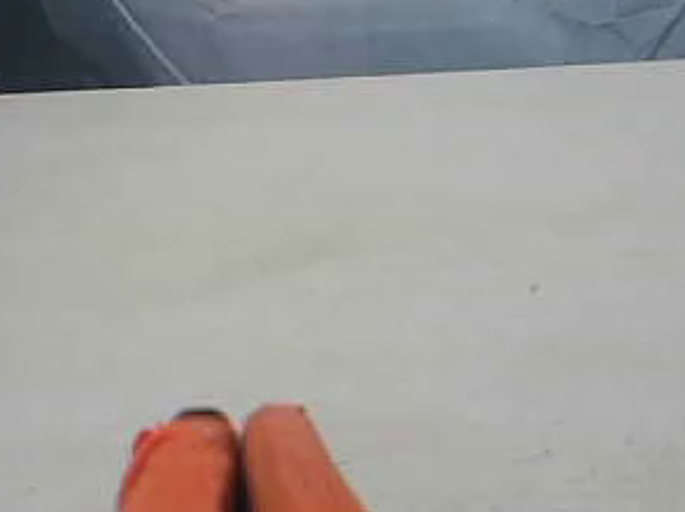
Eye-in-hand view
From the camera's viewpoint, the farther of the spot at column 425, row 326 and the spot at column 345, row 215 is the spot at column 345, row 215.
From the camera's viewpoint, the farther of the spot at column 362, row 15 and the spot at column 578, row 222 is the spot at column 362, row 15.
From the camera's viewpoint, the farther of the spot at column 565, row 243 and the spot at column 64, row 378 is the spot at column 565, row 243.
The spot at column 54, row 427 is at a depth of 0.44 metres.
